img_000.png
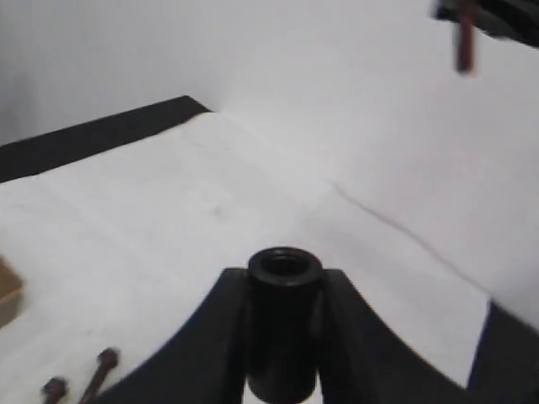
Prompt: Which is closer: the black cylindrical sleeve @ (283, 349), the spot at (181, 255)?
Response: black cylindrical sleeve @ (283, 349)

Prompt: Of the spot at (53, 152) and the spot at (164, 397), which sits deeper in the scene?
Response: spot at (53, 152)

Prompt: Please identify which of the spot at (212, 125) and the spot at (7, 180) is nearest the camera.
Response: spot at (7, 180)

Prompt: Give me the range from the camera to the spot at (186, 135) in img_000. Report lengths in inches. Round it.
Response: 35

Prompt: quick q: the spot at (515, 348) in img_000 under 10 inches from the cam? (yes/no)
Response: no

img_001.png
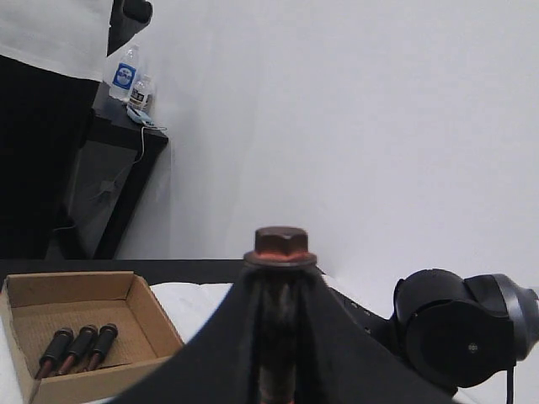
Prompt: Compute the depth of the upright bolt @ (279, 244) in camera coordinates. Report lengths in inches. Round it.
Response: 4

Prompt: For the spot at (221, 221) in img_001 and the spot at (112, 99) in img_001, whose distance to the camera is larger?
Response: spot at (112, 99) in img_001

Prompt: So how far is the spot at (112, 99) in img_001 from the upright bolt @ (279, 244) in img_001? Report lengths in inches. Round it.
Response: 65

